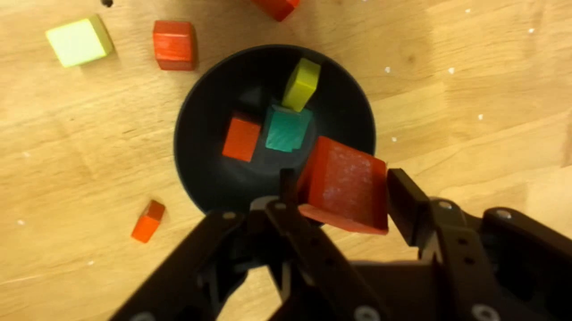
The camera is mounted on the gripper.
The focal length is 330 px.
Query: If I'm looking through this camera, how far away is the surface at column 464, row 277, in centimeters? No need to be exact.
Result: ~8 centimeters
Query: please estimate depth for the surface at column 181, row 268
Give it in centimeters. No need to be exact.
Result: ~9 centimeters
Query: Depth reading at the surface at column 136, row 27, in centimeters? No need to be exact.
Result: ~28 centimeters
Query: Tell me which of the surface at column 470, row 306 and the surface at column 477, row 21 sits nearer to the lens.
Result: The surface at column 470, row 306
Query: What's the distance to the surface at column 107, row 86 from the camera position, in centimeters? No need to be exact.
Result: ~29 centimeters
